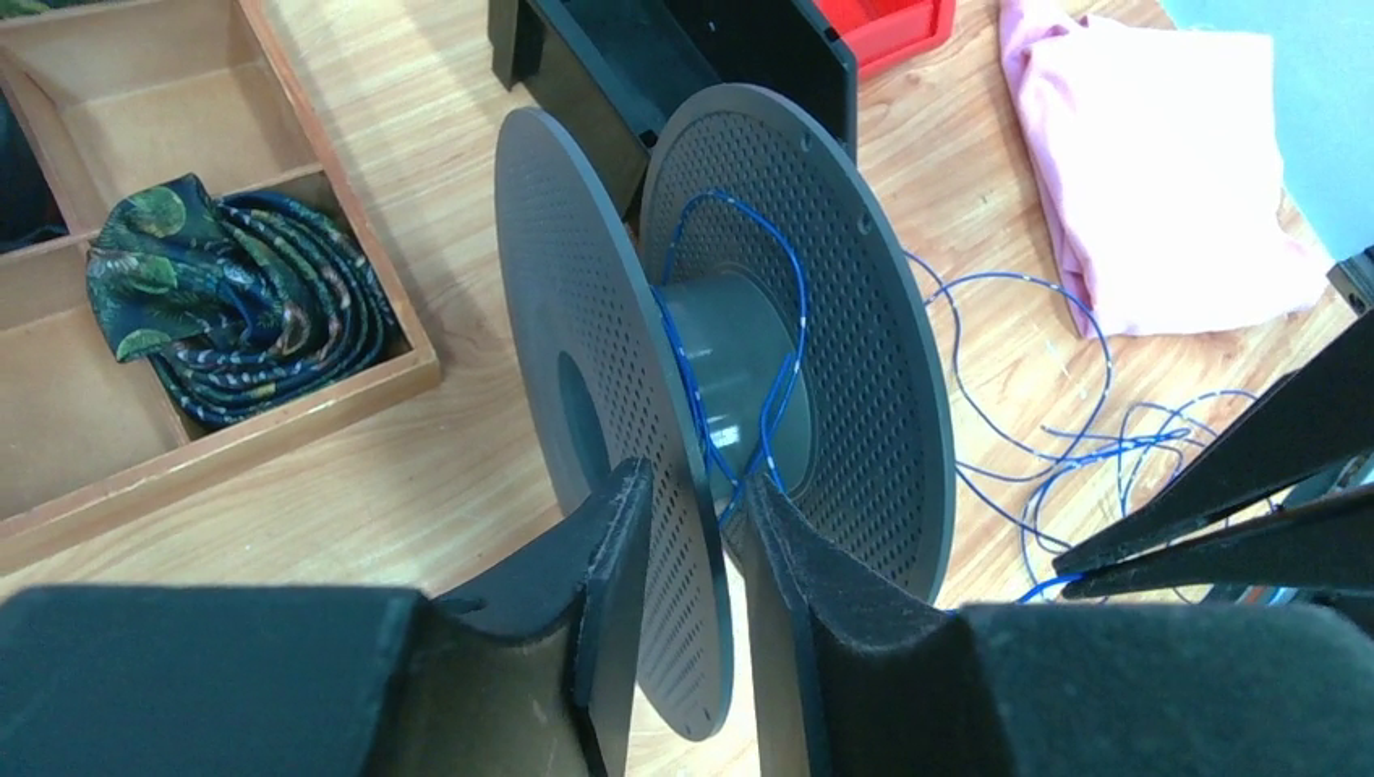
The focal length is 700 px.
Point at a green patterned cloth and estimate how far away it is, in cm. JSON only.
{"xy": [230, 282], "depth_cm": 23.9}
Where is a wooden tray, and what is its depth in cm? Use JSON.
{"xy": [154, 93], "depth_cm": 30.0}
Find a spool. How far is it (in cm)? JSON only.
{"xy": [861, 437], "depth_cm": 19.1}
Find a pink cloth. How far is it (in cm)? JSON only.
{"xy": [1143, 101], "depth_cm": 46.3}
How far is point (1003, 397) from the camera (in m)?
0.412
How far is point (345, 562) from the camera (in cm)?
28.9
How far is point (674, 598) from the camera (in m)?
0.167
